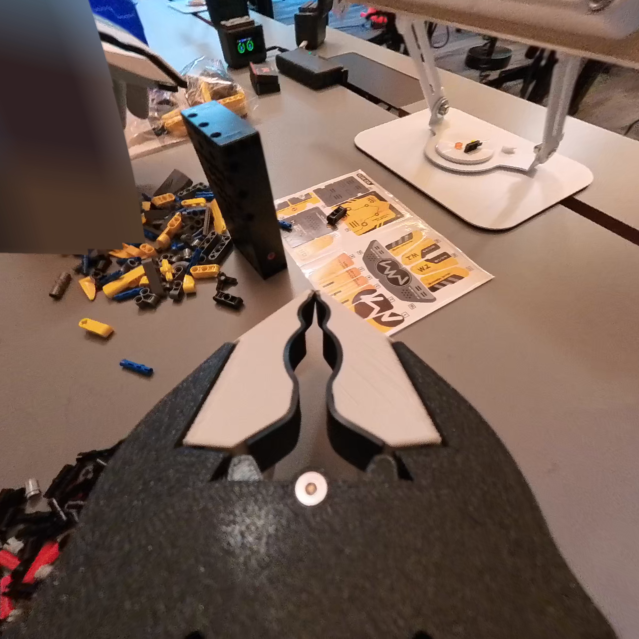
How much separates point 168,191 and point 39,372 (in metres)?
0.204

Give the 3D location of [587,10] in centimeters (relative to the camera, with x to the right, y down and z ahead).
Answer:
(12.8, -14.8, 12.8)

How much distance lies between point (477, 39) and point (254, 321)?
14.084 feet

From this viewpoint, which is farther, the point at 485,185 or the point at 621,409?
the point at 485,185

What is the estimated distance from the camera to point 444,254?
0.762 feet

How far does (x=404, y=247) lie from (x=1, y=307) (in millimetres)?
342

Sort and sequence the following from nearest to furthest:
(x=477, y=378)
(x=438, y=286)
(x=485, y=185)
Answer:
(x=477, y=378), (x=438, y=286), (x=485, y=185)

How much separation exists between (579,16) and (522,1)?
31 mm

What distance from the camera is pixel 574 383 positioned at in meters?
0.168

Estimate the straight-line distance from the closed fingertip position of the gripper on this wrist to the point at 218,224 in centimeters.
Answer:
15.5

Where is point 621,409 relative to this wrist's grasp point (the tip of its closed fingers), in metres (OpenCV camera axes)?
(0.178, 0.068, 0.006)

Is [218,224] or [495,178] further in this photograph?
[495,178]

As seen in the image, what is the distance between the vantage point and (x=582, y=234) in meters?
0.238

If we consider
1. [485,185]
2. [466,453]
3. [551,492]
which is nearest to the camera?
[466,453]

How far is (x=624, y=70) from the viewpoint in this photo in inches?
87.18

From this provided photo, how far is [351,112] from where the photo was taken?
388mm

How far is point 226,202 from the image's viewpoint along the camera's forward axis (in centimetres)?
18.8

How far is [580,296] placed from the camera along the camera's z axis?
0.665ft

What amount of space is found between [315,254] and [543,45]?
18.7cm

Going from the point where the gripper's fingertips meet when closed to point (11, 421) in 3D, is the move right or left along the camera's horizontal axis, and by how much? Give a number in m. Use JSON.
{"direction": "left", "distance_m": 0.195}

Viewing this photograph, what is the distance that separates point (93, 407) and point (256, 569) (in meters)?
0.189

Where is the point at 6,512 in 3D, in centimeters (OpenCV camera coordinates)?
(-16.3, 10.1, 14.0)

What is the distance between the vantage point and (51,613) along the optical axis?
41 millimetres

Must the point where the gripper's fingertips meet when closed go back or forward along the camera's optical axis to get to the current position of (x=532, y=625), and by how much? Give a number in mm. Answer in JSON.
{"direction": "back", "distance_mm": 115}

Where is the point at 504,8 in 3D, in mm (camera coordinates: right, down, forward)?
(105, -177, 152)

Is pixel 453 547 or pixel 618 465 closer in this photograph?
pixel 453 547

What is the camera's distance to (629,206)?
255mm
